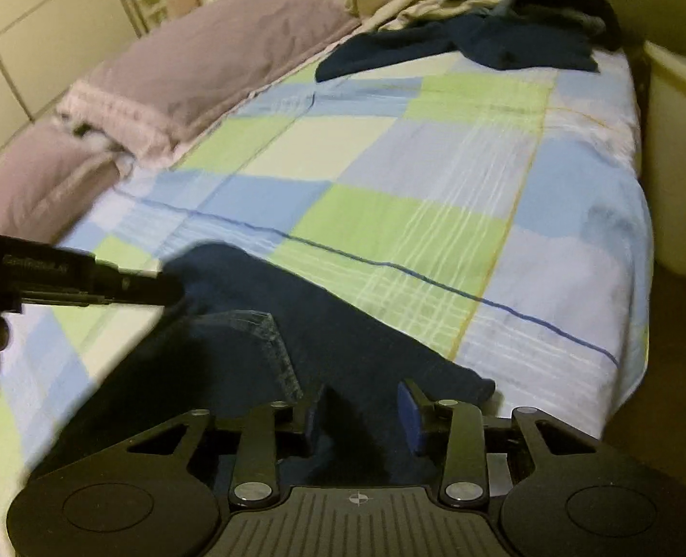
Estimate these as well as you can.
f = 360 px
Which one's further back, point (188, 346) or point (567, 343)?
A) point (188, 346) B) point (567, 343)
A
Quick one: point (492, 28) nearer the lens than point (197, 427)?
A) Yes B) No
B
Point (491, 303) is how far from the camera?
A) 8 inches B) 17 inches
A
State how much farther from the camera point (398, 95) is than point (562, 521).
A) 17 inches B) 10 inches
A
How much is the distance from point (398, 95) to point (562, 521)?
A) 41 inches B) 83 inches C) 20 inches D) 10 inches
C
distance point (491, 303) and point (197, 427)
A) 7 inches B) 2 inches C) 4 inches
A
